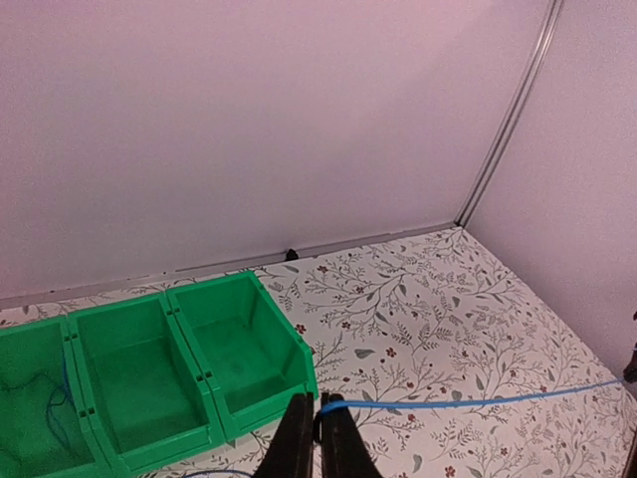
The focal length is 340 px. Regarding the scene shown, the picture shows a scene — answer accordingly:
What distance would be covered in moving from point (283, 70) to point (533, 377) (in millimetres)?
656

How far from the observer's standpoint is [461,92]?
613 mm

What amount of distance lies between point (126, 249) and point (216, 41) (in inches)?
12.42

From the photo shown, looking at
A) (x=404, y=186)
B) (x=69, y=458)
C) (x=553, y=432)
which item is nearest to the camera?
(x=69, y=458)

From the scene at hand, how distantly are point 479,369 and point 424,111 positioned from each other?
476 millimetres

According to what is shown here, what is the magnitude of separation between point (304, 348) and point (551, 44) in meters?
0.897

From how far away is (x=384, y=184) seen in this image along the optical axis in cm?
66.8

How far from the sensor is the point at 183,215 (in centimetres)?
47.2

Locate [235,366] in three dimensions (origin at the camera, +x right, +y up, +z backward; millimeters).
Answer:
(-101, -167, -399)

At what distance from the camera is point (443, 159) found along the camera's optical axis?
722 mm

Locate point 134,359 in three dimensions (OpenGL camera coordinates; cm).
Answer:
(-22.3, -15.5, -36.0)

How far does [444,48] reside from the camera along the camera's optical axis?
1.702 feet

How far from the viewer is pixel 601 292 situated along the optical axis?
1.989 feet

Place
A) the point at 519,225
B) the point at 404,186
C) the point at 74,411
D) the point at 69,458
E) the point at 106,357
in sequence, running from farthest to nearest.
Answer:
the point at 519,225 → the point at 404,186 → the point at 106,357 → the point at 74,411 → the point at 69,458

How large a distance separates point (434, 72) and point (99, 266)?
25.53 inches

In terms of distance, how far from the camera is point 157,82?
0.338 metres

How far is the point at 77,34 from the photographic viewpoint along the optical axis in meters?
0.252

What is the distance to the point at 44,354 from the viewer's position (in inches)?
11.37

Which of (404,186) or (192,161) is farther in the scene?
(404,186)

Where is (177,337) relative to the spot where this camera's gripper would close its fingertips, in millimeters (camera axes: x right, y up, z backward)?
(-145, -56, -233)

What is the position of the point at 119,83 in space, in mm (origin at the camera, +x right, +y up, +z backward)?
(-220, 170, -314)

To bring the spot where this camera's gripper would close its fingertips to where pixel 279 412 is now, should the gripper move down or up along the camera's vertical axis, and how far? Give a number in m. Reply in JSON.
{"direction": "down", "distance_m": 0.142}

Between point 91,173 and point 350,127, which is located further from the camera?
point 350,127

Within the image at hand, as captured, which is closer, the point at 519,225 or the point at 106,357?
the point at 106,357

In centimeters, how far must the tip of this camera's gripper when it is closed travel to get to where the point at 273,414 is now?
28.0

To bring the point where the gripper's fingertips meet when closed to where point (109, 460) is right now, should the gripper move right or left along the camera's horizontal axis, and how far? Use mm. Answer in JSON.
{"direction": "left", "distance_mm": 186}

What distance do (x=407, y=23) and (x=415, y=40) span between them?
0.036 meters
